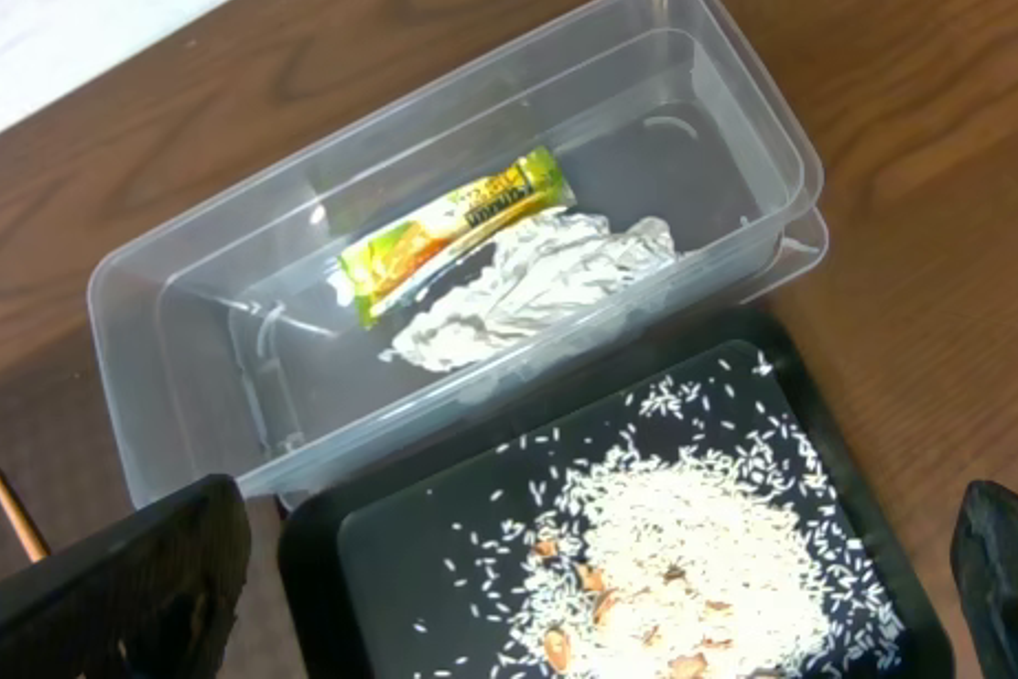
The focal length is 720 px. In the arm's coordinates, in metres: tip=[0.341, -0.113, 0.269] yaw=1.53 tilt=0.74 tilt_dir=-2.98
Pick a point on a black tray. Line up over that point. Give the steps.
Black tray: at (369, 543)
Going straight down, the gripper lands at: (695, 509)
Gap right in the image ≈ -0.171 m
Gap up in the image ≈ -0.019 m
Image right, in the arm's axes = (cos(yaw), sin(yaw)) = (cos(1.53), sin(1.53)) = (0.041, 0.999)
Image up, in the arm's axes = (-sin(yaw), cos(yaw)) = (-0.999, 0.041)
Move = gap right * image right + gap up * image up = -0.171 * (0.041, 0.999) + (-0.019) * (-0.999, 0.041) = (0.012, -0.172) m
New position = tip + move = (0.341, -0.113) + (0.012, -0.172) = (0.353, -0.285) m
Length of the move = sqrt(0.012^2 + (-0.172)^2) = 0.172 m
Lined up before the move (within 0.02 m)? 0.172 >= 0.02, so no
